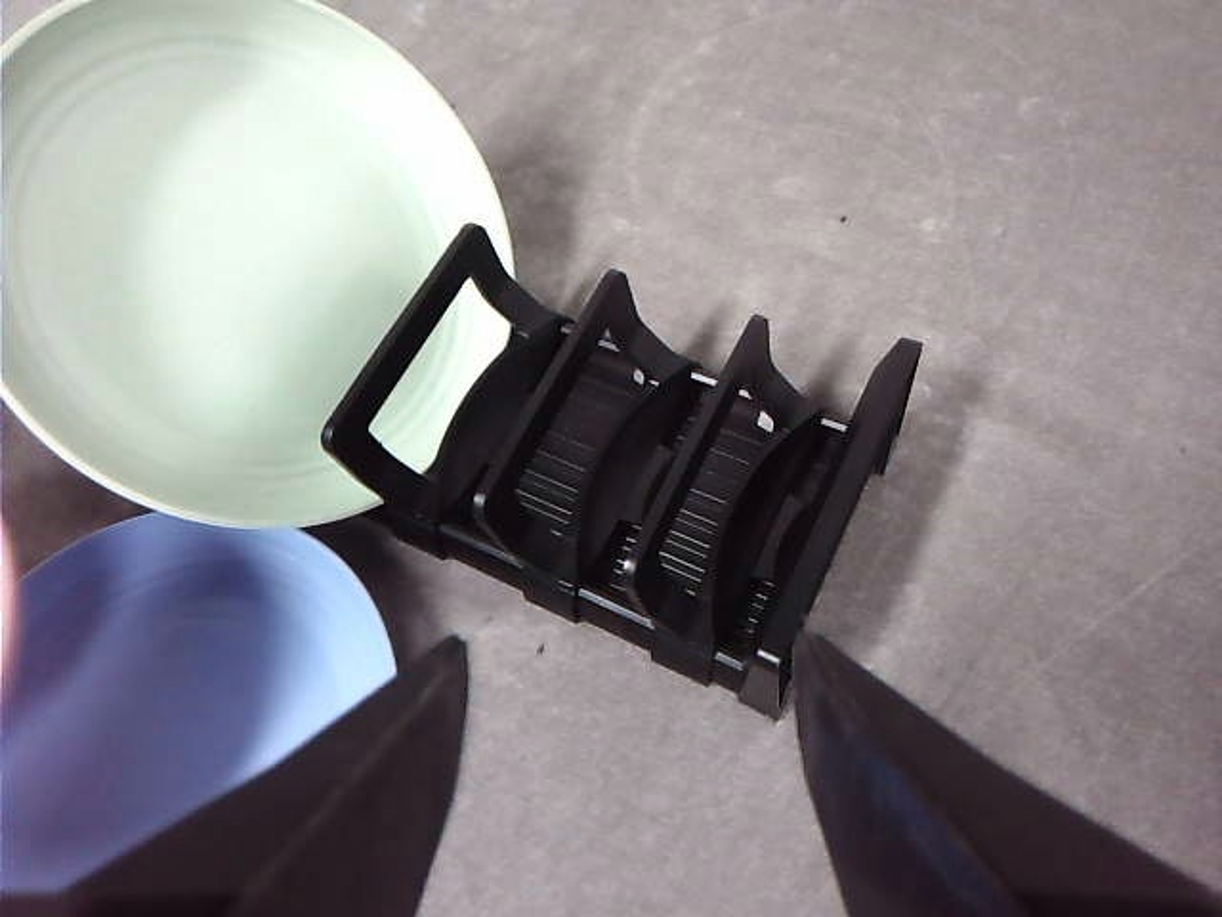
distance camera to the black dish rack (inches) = 13.4
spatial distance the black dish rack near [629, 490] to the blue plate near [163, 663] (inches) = 7.9
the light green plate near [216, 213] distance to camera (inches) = 12.8
